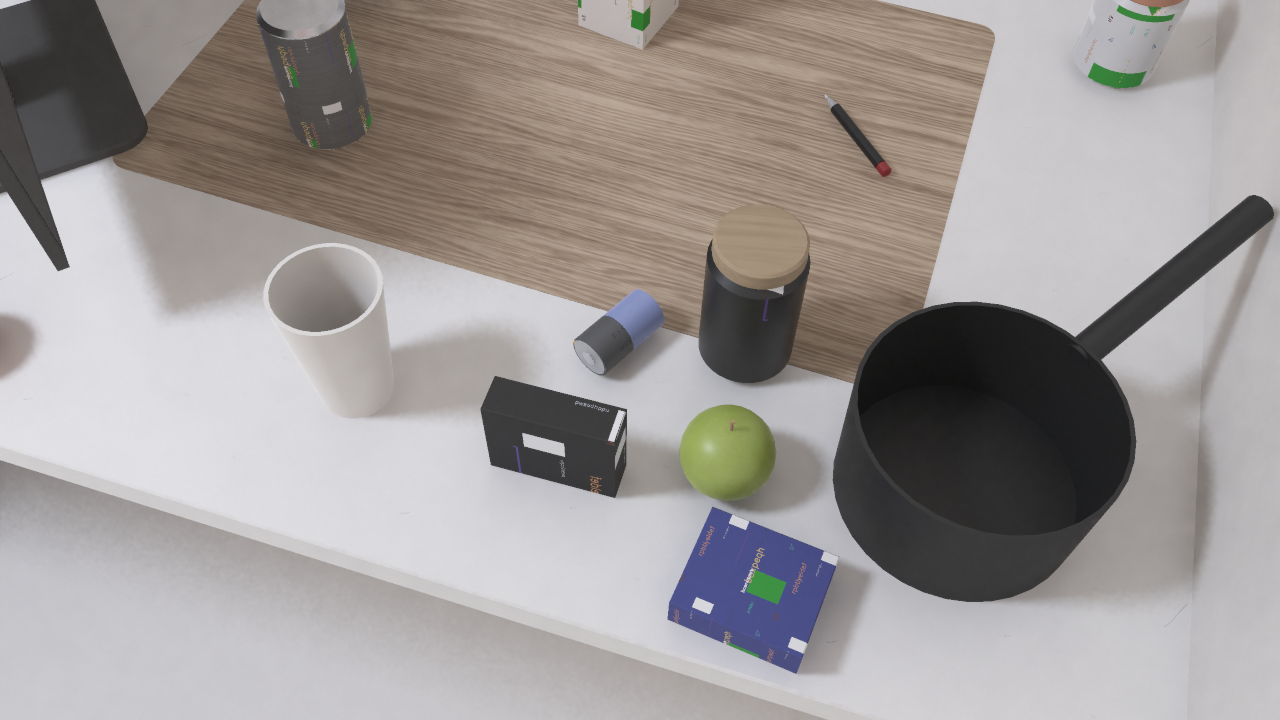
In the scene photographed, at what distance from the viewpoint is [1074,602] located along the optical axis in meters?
0.725

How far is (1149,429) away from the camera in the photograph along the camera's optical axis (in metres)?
0.799

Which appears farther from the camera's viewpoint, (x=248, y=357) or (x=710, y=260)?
(x=248, y=357)

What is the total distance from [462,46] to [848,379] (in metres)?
0.467

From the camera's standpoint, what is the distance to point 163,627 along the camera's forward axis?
147.5 cm

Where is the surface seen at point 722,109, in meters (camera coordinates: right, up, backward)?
(0.070, 0.214, -0.974)

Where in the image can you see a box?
(753,589)

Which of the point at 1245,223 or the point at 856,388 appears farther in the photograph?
the point at 1245,223

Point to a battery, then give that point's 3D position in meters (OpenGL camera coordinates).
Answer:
(618, 332), at (-0.015, 0.019, -0.800)

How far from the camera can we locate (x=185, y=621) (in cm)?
148.0

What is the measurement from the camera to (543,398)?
719 mm

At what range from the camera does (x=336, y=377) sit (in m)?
0.741

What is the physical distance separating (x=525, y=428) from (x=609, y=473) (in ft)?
0.206

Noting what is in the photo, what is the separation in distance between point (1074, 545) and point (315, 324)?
1.670 ft

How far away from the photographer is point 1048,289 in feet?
2.850

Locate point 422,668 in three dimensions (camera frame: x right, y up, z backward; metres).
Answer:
(-0.276, -0.392, -1.450)

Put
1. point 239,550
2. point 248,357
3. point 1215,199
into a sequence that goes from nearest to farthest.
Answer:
point 248,357 → point 1215,199 → point 239,550

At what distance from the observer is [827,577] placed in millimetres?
701

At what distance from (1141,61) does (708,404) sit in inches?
19.57
